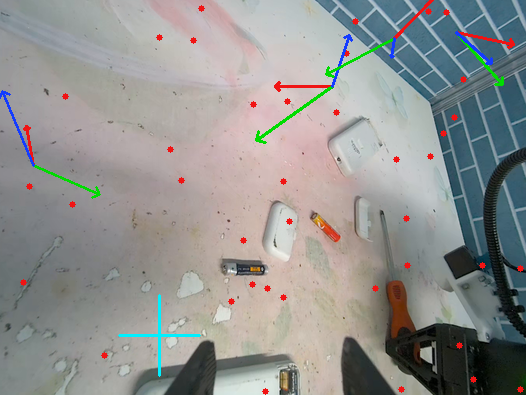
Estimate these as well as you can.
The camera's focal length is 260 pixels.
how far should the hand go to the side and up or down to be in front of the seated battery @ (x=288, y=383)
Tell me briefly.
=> You'd go 0.013 meters to the right and 0.141 meters down.
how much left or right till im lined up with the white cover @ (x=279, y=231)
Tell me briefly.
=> I'd say 0.006 meters to the right.
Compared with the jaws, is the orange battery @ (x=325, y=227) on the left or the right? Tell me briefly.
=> It's right for the orange battery @ (x=325, y=227).
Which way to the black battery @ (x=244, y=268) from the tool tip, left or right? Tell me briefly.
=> Left, as far as I can tell.
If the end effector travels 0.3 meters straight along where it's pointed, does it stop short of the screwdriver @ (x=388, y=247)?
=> No
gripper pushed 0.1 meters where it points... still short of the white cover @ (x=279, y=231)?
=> Yes
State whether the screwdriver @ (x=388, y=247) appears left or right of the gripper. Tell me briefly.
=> The screwdriver @ (x=388, y=247)? right.
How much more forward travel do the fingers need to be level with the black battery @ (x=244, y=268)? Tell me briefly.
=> Still 0.119 meters.
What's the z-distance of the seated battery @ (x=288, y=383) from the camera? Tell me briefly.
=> 0.221 meters or so.
